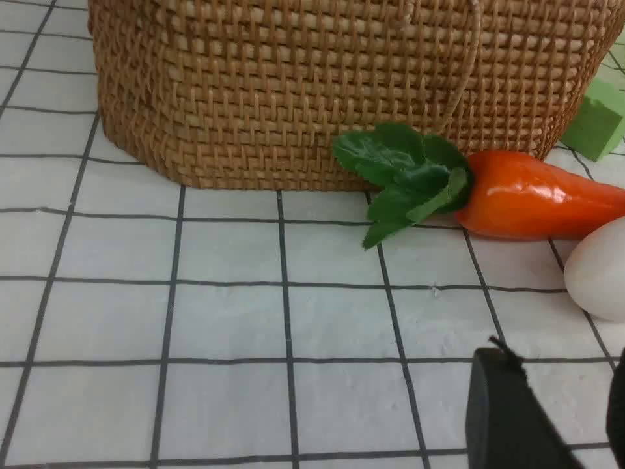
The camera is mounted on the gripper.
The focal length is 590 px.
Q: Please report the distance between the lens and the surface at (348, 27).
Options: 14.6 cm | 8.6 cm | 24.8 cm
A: 24.8 cm
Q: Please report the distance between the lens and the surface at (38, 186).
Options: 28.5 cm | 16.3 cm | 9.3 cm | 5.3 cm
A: 28.5 cm
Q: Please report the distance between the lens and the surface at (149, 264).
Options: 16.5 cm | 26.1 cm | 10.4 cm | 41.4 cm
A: 26.1 cm
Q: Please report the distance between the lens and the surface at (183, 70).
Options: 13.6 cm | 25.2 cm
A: 25.2 cm
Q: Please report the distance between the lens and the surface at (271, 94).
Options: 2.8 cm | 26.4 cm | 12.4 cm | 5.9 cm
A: 26.4 cm
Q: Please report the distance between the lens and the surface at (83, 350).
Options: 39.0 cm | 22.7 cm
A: 22.7 cm
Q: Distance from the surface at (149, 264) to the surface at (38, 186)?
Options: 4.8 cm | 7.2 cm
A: 7.2 cm
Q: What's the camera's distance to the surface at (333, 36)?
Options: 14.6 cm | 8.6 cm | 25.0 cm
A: 25.0 cm
